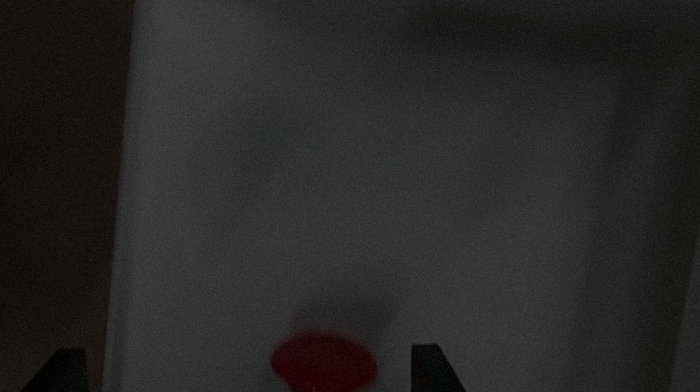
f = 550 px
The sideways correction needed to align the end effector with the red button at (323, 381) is three centimetres right.
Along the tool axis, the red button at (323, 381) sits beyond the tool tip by seven centimetres.
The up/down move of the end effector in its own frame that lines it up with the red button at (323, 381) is five centimetres down.
